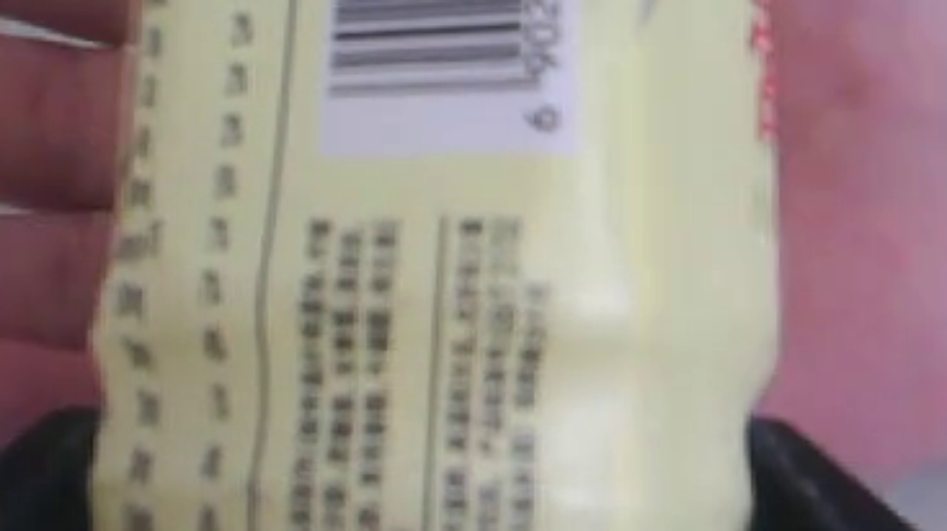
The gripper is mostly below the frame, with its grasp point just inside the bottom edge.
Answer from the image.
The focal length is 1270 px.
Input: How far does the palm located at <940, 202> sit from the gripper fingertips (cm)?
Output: about 6.7 cm
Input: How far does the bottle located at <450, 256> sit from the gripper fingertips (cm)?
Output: about 4.3 cm
